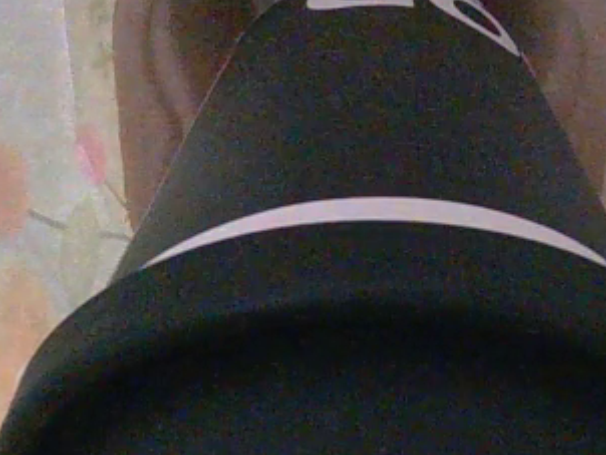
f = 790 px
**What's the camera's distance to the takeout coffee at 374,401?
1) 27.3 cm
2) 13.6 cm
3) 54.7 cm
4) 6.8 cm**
4

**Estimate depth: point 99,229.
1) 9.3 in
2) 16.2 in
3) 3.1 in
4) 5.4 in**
1

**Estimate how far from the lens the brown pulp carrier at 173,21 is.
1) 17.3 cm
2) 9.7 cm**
1

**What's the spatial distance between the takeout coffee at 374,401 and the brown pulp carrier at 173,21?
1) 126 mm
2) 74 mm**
1

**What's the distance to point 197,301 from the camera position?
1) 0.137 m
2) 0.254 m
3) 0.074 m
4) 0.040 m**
3

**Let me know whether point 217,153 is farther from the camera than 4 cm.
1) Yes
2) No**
1

